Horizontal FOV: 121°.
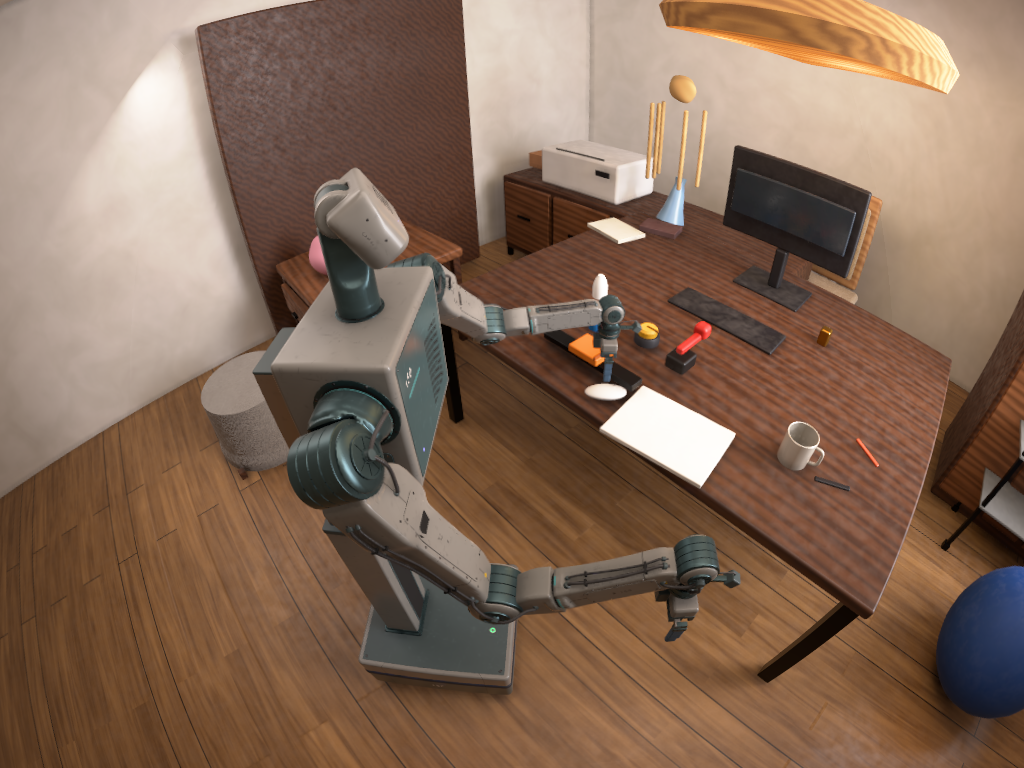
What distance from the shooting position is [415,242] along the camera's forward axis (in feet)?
9.236

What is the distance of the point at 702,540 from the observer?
70.8 cm

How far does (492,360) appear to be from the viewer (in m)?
2.981

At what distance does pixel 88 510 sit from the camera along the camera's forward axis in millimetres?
2079

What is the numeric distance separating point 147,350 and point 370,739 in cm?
276.5

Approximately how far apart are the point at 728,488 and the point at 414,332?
3.377ft

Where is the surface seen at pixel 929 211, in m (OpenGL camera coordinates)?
(2.867, 1.185, -2.322)

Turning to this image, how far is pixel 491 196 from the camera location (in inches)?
158.91

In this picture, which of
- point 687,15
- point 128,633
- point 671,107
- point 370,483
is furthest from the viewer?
point 671,107

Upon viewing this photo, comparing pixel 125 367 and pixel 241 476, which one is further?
pixel 125 367

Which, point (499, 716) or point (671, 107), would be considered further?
point (671, 107)

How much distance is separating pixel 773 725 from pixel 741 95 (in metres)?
3.993

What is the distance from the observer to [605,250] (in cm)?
243.7

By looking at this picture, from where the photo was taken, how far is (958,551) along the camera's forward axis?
1.676m

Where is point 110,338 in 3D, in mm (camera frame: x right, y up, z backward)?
(-2612, 296, -2402)

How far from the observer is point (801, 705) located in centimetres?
134.3

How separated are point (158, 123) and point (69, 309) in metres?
1.263

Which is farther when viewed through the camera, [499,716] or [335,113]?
[335,113]

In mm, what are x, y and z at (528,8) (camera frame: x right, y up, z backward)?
(136, 3104, -3189)

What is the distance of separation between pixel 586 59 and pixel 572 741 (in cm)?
500.4

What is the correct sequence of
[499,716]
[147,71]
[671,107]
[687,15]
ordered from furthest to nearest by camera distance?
[671,107] > [147,71] > [499,716] > [687,15]

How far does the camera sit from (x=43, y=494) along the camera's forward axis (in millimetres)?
2133

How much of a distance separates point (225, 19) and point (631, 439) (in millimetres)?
2869
